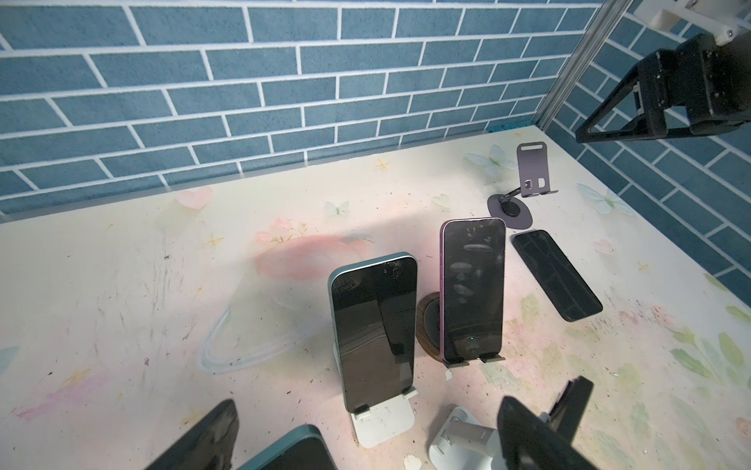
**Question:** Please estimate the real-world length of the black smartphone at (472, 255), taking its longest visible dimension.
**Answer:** Approximately 0.143 m.

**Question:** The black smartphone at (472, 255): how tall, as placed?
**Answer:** Approximately 0.138 m.

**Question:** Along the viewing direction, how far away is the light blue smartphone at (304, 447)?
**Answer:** Approximately 0.130 m.

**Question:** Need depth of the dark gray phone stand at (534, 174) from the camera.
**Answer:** Approximately 0.427 m.

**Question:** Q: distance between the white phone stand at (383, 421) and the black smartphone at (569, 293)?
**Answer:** Approximately 0.331 m.

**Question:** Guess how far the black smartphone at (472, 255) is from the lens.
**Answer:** Approximately 0.269 m.

